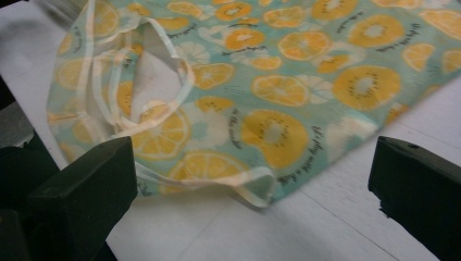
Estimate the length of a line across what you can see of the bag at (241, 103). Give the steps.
Real span ≈ 30.4 cm
Opposite edges: (48, 103), (414, 103)
Apparent span = 414 - 48 = 366 px
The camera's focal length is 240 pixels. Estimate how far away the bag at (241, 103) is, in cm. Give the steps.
Distance = focal length * real span / apparent span = 240 * 30.4 / 366 = 19.9 cm
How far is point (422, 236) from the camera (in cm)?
6.9
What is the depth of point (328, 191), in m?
0.154
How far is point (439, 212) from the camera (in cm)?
6.3
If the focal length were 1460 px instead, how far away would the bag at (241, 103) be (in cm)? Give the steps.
Distance = focal length * real span / apparent span = 1460 * 30.4 / 366 = 121.3 cm
